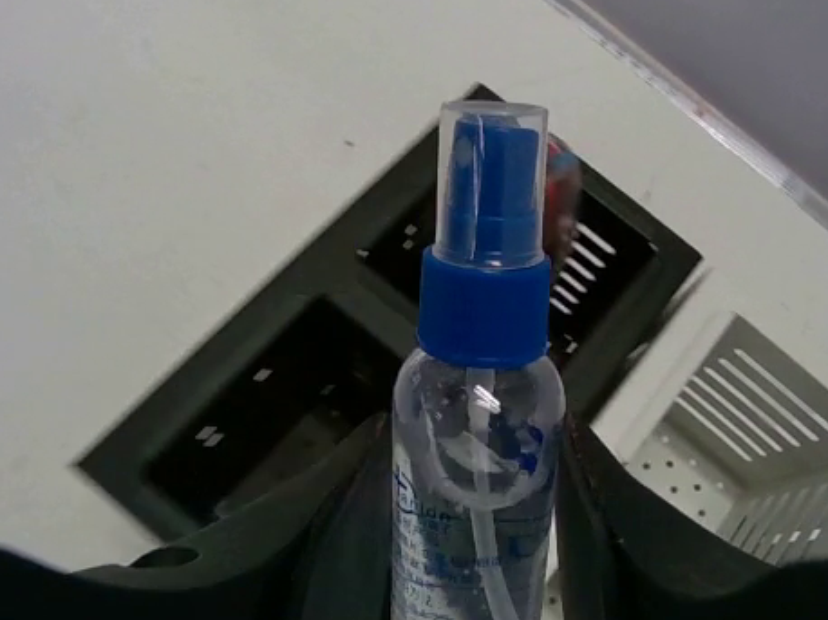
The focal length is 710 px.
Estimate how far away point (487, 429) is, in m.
0.125
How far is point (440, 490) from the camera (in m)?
0.128
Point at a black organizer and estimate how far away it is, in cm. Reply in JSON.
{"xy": [302, 364], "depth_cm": 26.0}
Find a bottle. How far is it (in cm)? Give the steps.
Pixel: (479, 403)
Opposite edges: (393, 431), (559, 432)
Apparent size = √((559 − 393)² + (432 − 431)²) = 166 px
Actual size ≈ 3.1 cm
Depth = focal length × actual size / apparent size = 710 × 3.1 / 166 = 13.3 cm
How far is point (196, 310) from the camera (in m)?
0.347
